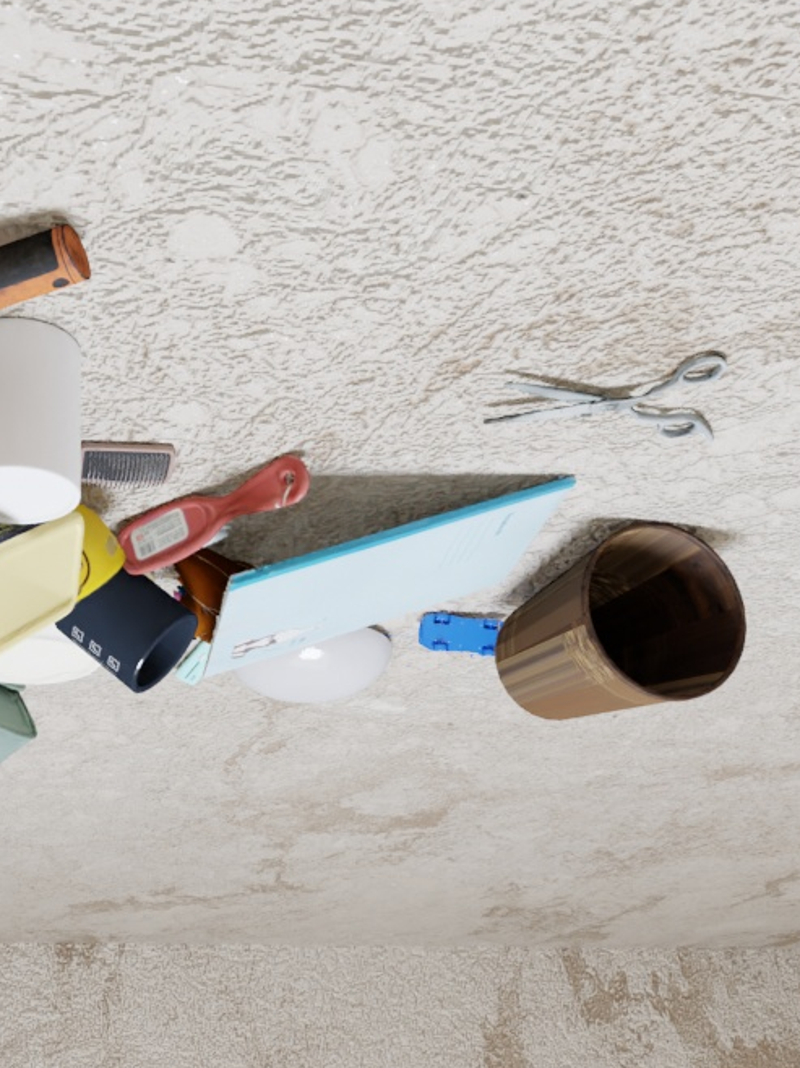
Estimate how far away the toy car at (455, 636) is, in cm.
127.2
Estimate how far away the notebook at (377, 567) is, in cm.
106.1
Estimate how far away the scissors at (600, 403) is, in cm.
91.1
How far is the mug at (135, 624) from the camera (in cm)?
109.0
